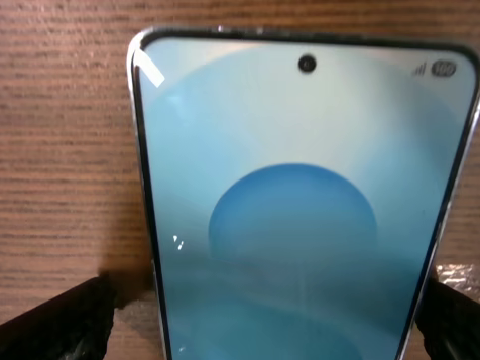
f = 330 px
tool-frame planar end effector move to the phone at (305, 129) = right 0.3 inches, up 2.0 inches
the phone at (305, 129) depth = 2.8 inches
